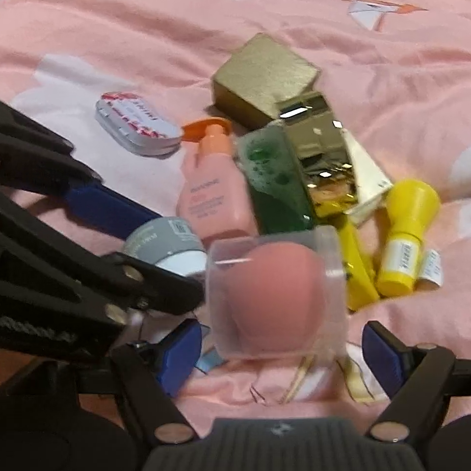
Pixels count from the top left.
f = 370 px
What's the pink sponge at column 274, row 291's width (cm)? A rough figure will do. 3
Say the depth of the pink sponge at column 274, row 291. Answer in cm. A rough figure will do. 12
